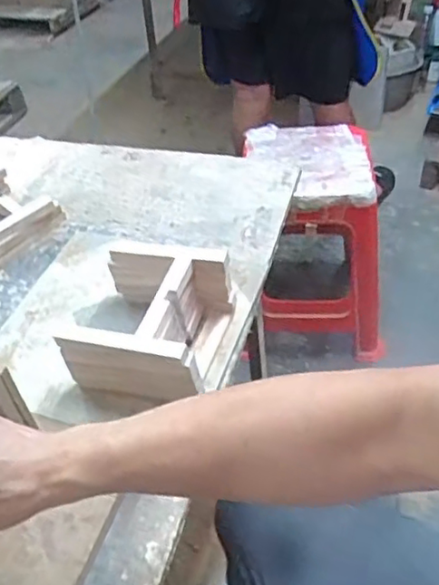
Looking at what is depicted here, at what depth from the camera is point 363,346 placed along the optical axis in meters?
1.473

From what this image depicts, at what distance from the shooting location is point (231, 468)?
423mm

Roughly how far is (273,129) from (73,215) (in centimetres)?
63.7

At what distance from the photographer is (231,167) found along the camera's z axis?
100.6cm

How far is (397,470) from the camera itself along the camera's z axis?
16.03 inches

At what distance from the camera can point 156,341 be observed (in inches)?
25.05

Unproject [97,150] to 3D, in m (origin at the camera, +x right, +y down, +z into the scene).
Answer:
(-0.213, -0.248, 1.060)

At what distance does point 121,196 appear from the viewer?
985mm

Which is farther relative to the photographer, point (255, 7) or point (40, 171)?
point (255, 7)

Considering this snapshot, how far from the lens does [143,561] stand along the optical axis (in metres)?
0.589

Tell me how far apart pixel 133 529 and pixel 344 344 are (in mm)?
953

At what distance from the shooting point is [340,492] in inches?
16.75

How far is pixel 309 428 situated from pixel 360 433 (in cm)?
3.2

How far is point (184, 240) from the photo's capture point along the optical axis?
897mm

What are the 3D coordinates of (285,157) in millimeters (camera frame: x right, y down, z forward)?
(148, -306, 1381)

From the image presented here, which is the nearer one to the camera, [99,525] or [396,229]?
[99,525]

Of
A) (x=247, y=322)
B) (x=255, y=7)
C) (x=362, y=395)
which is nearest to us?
(x=362, y=395)

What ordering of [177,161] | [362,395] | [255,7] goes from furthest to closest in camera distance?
[255,7], [177,161], [362,395]

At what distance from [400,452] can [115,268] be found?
46.2cm

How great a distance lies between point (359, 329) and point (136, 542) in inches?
37.81

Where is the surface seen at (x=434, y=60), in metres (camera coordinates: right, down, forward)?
(0.771, -0.834, 2.202)

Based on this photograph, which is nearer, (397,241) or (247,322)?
(247,322)

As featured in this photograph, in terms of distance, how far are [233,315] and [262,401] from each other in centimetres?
34.2
